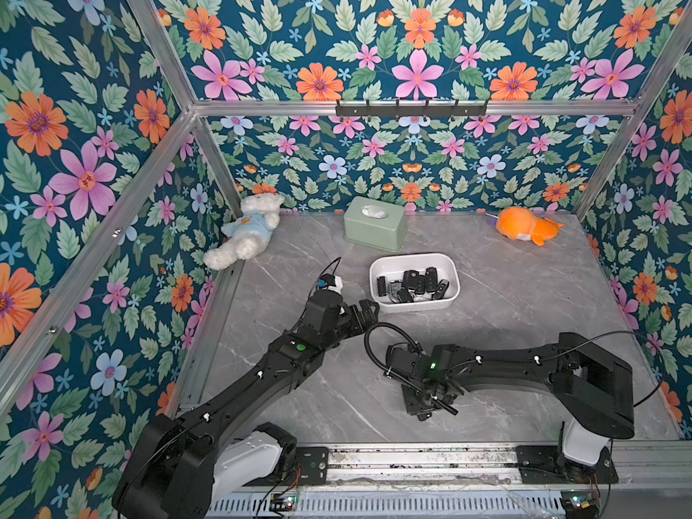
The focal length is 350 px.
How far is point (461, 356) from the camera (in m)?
0.59
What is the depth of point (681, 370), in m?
0.84
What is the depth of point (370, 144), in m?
1.06
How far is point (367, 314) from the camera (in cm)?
75.6
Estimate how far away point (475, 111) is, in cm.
93.7
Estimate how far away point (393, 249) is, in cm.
112.2
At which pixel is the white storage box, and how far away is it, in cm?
(412, 281), 102.1 cm
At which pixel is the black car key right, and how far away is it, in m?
(431, 278), 1.020 m
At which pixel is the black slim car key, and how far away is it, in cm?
(442, 287), 101.7 cm
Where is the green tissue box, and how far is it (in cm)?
(379, 223), 108.6 cm
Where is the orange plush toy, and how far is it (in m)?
(513, 222), 1.104 m
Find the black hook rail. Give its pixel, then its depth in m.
(398, 111), 0.935 m
